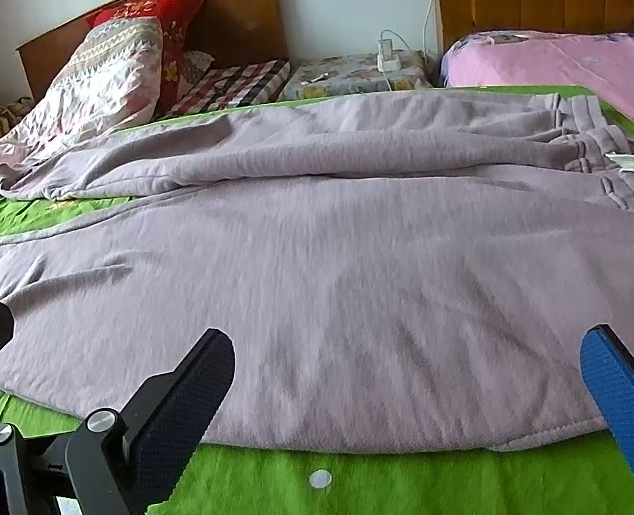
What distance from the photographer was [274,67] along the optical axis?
1.455 metres

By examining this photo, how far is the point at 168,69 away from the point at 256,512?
1447mm

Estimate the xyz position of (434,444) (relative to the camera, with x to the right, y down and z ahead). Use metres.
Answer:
(0.046, 0.081, 0.162)

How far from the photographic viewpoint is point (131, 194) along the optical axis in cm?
41.2

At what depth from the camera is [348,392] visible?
191mm

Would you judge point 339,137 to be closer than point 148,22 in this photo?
Yes

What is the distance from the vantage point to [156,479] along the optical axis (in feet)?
0.238

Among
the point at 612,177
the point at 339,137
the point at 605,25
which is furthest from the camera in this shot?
the point at 605,25

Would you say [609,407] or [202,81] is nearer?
[609,407]

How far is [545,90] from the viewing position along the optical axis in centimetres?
47.2

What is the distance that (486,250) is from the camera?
240 millimetres

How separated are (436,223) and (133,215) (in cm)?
28.0

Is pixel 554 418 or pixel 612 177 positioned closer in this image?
pixel 554 418

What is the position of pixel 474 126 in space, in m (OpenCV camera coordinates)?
(0.158, -0.134, 0.392)

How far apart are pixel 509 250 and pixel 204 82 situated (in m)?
1.500

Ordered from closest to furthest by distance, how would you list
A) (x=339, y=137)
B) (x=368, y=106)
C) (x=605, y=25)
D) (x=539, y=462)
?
(x=539, y=462), (x=339, y=137), (x=368, y=106), (x=605, y=25)

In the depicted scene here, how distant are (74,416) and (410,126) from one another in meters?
0.390

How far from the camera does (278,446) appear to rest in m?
0.180

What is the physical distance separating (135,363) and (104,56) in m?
1.442

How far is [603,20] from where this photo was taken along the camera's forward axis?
3.505ft

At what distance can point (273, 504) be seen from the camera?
0.533 feet

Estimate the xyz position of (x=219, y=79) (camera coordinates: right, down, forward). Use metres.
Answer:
(-0.395, -0.654, 1.468)

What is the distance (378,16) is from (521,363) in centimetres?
157.7
